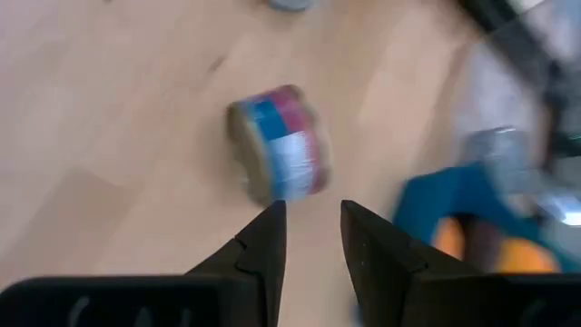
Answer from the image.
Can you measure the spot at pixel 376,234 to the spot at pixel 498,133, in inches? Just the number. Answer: 15.9
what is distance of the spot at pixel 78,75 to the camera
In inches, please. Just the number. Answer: 8.1
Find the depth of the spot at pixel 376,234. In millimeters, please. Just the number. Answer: 76
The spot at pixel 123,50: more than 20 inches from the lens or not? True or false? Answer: False.
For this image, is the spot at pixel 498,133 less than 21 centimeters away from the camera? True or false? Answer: False.
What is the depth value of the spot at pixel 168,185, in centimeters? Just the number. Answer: 22.4
